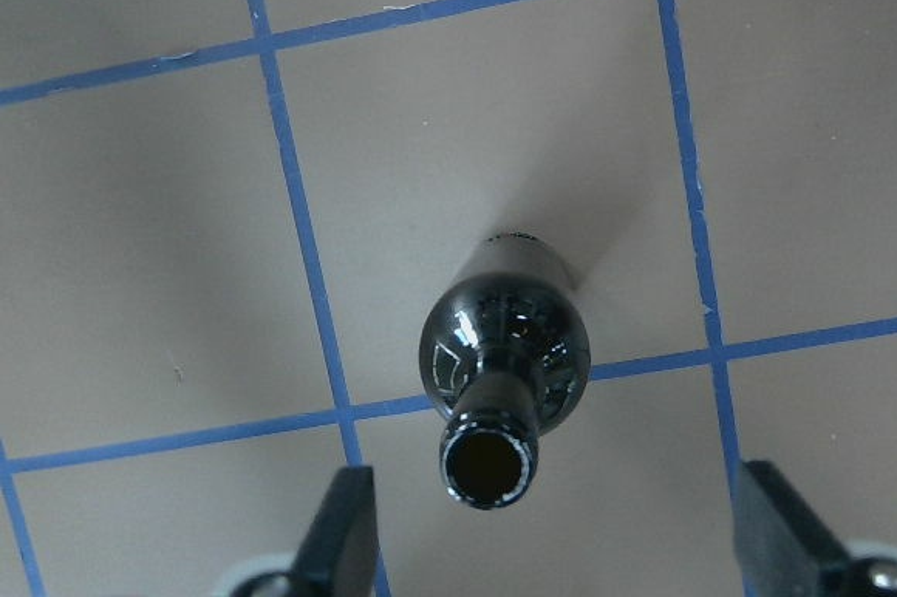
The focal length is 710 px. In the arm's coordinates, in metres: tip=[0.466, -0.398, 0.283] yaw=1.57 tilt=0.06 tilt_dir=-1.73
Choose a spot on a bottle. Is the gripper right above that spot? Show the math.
Bottle: at (503, 345)
Spot straight below the gripper: (549, 350)
Gap right in the picture ~ -0.017 m
Gap up in the picture ~ 0.003 m
Picture right, in the arm's axes = (cos(yaw), sin(yaw)) = (cos(1.57), sin(1.57)) = (0.001, 1.000)
Picture up, in the arm's axes = (-sin(yaw), cos(yaw)) = (-1.000, 0.001)
Move = gap right * picture right + gap up * picture up = -0.017 * (0.001, 1.000) + 0.003 * (-1.000, 0.001) = (-0.003, -0.017) m
Goal = tip + move = (0.466, -0.398) + (-0.003, -0.017) = (0.463, -0.415) m
Distance to move = sqrt((-0.003)**2 + (-0.017)**2) = 0.017 m
Lined up (within 0.02 m)? 0.017 < 0.02, so yes
